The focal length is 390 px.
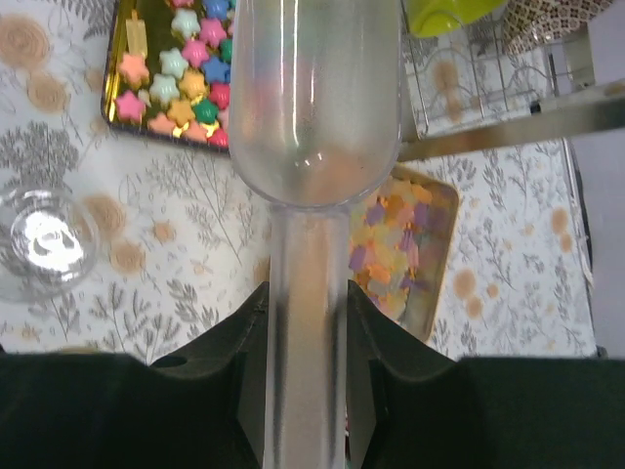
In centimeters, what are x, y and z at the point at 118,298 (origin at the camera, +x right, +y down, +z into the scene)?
(-17.5, 5.4, 34.3)

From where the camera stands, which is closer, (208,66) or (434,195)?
(208,66)

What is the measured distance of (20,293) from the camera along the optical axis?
313mm

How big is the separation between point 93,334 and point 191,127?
20.3cm

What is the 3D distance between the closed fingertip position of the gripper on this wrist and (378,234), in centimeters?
29.0

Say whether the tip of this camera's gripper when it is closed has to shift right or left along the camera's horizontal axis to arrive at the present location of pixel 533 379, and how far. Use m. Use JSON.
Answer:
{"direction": "right", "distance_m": 0.020}

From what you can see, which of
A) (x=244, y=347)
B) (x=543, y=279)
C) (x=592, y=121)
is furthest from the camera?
(x=543, y=279)

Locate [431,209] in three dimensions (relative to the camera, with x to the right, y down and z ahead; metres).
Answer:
(0.140, -0.035, 0.455)

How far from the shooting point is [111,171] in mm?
331

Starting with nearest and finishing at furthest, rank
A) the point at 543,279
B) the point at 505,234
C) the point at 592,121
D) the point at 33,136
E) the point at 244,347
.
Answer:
the point at 244,347
the point at 592,121
the point at 33,136
the point at 505,234
the point at 543,279

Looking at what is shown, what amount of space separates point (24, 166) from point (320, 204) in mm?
305

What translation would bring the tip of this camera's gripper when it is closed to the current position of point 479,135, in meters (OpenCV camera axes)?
(0.138, -0.104, 0.163)

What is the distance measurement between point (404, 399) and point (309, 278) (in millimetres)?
72

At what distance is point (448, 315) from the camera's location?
50.2cm

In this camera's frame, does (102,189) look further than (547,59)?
No

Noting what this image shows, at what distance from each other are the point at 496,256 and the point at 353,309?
481 mm

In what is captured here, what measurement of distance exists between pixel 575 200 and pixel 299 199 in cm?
63.0

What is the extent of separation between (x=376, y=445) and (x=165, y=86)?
338 mm

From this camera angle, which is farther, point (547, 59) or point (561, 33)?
point (547, 59)

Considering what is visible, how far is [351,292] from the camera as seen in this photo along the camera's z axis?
0.415 feet

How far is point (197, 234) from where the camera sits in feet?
1.199

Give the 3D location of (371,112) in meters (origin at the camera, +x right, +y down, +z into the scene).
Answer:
(0.018, -0.038, 0.116)

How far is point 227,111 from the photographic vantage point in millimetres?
349

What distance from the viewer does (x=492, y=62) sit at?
490 mm

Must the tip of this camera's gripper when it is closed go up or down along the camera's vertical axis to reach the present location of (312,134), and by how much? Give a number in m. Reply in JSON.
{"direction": "up", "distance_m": 0.050}

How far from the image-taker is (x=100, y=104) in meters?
0.322

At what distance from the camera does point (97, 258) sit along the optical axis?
33.3 cm
